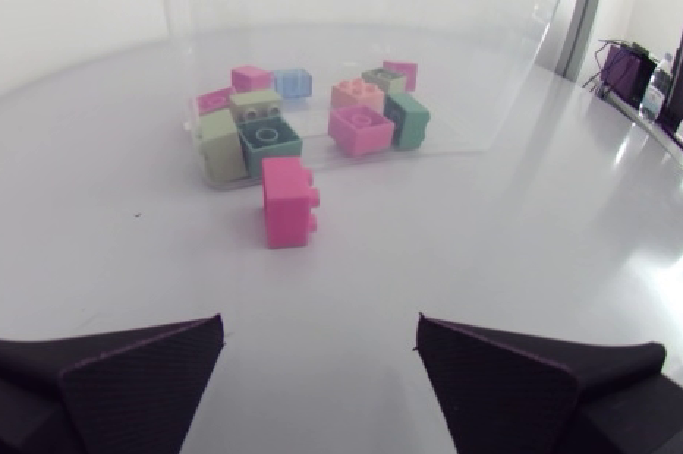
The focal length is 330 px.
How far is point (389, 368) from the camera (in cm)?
12.4
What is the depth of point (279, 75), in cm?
15.0
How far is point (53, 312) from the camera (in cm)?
12.2
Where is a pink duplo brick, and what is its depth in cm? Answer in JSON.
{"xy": [292, 196], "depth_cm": 14.0}
